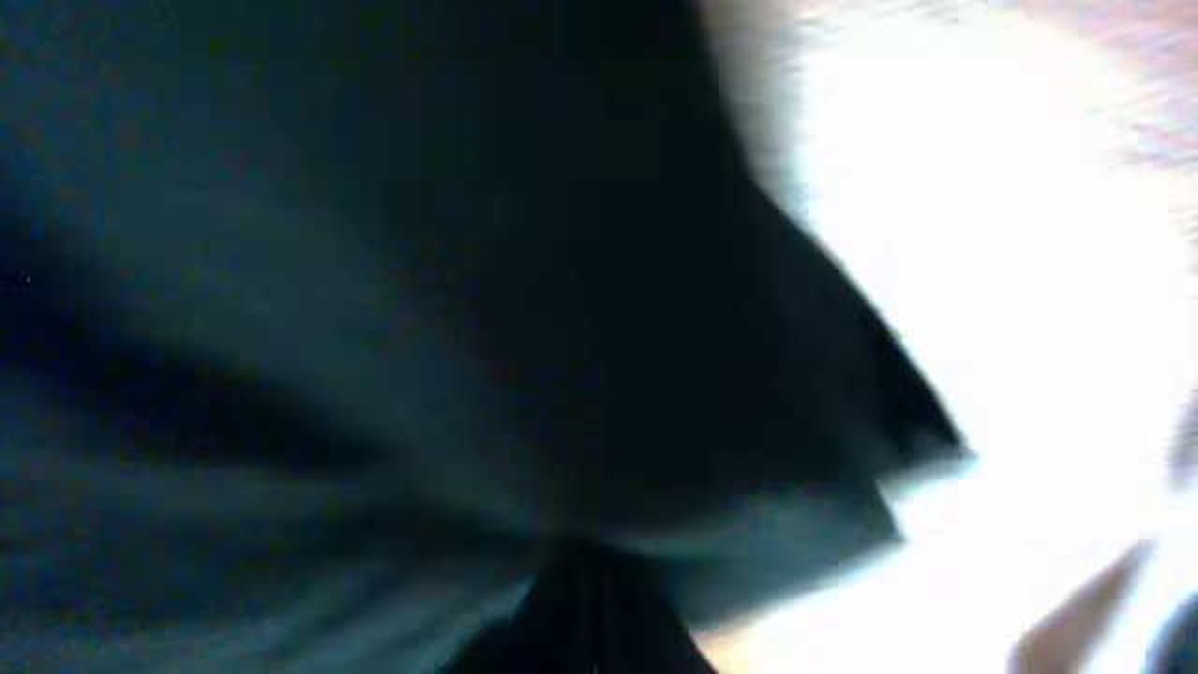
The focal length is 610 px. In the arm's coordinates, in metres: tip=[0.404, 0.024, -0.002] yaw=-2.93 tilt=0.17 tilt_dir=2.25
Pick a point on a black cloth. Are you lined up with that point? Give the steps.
Black cloth: at (377, 281)
Where the gripper would land: (590, 532)
Error right in the picture ≈ -0.026 m
Error up in the picture ≈ 0.047 m
Picture right, in the arm's axes = (cos(yaw), sin(yaw)) = (cos(-2.93), sin(-2.93)) = (-0.978, -0.210)
Picture up, in the arm's axes = (-sin(yaw), cos(yaw)) = (0.210, -0.978)
Move = error right · picture right + error up · picture up = -0.026 · (-0.978, -0.210) + 0.047 · (0.210, -0.978) = (0.035, -0.041) m
Target = tip + move = (0.404, 0.024) + (0.035, -0.041) = (0.439, -0.017) m
Length of the move = √(0.035² + (-0.041)²) = 0.054 m
Lined up (within 0.02 m)? 0.054 ≥ 0.02, so no
